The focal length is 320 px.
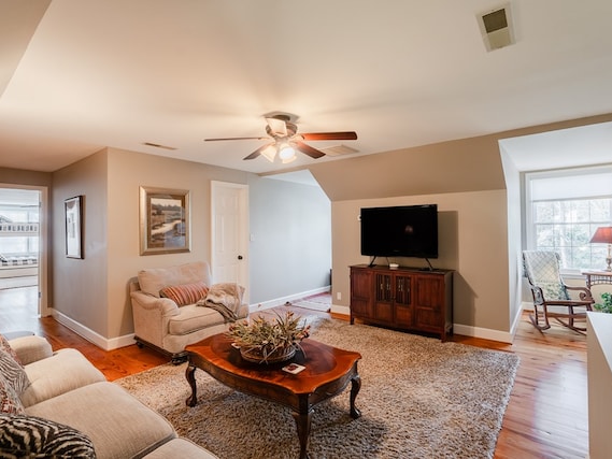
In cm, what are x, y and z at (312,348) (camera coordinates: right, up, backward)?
(4, -92, -246)

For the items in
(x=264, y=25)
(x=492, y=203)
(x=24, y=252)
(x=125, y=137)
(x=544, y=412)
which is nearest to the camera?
(x=264, y=25)

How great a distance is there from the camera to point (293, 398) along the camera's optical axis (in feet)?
6.06

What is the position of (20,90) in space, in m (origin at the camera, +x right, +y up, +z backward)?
(-2.05, 1.00, -2.21)

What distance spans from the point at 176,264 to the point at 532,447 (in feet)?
13.3

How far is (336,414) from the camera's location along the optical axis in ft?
7.92

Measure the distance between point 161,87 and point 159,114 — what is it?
57 centimetres

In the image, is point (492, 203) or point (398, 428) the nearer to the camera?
point (398, 428)

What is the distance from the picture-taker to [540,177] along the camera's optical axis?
18.0ft

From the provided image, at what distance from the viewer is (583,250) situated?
527 centimetres

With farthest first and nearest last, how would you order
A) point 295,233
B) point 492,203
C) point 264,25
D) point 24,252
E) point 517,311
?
point 24,252
point 295,233
point 517,311
point 492,203
point 264,25

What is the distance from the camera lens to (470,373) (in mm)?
3133

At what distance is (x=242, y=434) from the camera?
2.16 m

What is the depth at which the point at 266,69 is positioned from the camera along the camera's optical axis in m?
2.04

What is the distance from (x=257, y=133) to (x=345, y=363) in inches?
95.4

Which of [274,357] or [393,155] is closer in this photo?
[274,357]

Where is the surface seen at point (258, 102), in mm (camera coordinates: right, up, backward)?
(-385, 1018, -2554)

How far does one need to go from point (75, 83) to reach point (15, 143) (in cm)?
221

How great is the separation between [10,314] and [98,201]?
11.6 ft

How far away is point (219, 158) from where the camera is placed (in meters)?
4.49

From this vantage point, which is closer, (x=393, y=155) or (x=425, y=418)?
(x=425, y=418)

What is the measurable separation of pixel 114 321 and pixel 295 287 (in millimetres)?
3330

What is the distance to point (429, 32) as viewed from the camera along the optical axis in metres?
1.72
